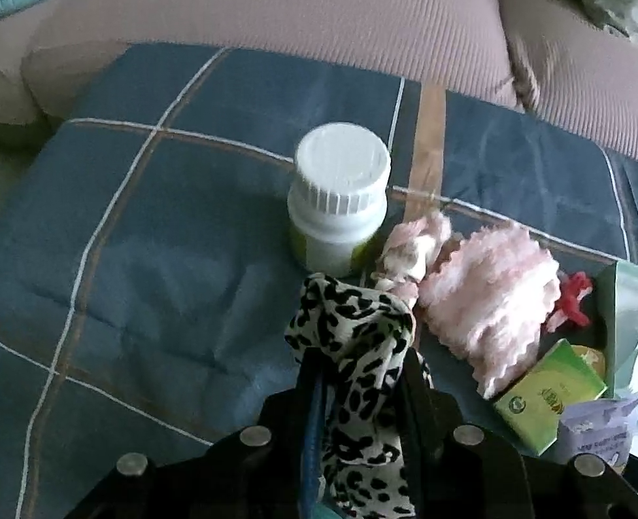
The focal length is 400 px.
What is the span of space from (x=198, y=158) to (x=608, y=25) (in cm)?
69.4

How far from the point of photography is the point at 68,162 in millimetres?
298

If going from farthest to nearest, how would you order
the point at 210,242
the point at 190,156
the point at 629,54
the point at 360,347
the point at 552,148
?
the point at 629,54, the point at 552,148, the point at 190,156, the point at 210,242, the point at 360,347

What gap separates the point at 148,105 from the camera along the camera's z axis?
0.33 meters

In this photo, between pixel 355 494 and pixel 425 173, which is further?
pixel 425 173

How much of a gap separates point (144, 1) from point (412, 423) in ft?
2.05

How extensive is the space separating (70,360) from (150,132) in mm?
195

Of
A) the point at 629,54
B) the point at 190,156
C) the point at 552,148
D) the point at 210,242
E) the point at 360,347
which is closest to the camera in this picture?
the point at 360,347

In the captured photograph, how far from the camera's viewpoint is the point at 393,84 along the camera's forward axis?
36.1 cm

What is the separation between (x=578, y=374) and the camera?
20.2 cm

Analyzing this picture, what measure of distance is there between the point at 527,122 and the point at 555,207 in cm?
10.9

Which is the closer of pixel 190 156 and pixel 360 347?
pixel 360 347

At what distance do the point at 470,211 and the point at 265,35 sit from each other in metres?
0.31

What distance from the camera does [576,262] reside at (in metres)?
0.28

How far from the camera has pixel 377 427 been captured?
10.4cm

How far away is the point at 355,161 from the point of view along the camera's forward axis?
0.20 metres

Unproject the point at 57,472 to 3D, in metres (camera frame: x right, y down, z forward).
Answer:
(-0.174, 0.137, 0.193)

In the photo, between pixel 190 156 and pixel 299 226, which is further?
pixel 190 156

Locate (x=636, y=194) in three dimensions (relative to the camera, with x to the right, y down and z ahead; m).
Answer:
(0.323, -0.067, 0.312)

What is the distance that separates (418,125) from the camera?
329mm

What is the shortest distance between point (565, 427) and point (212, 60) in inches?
16.75

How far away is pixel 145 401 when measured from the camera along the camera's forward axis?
8.78 inches

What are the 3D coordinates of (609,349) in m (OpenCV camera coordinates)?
(0.201, 0.064, 0.221)
